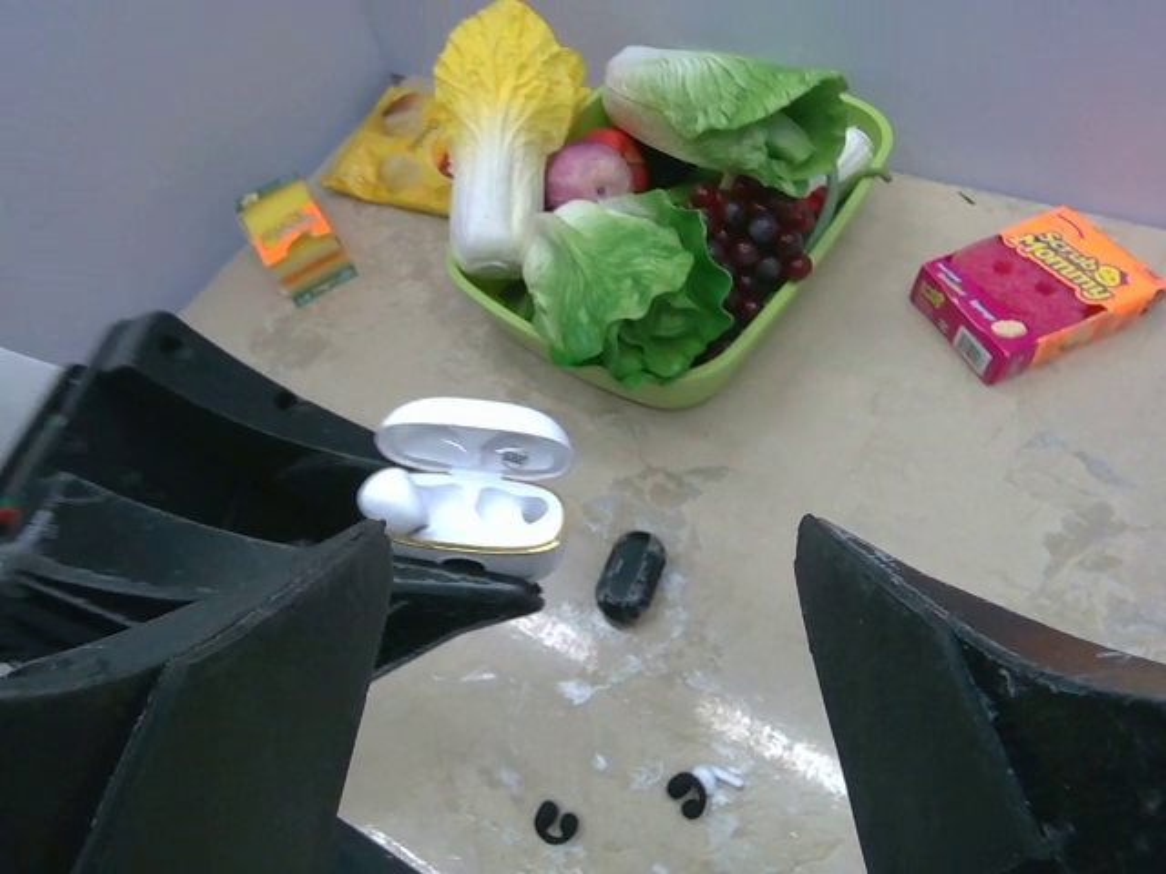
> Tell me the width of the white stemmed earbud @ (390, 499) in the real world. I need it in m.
~0.015 m.
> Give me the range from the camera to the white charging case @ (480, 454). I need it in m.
~0.199 m.
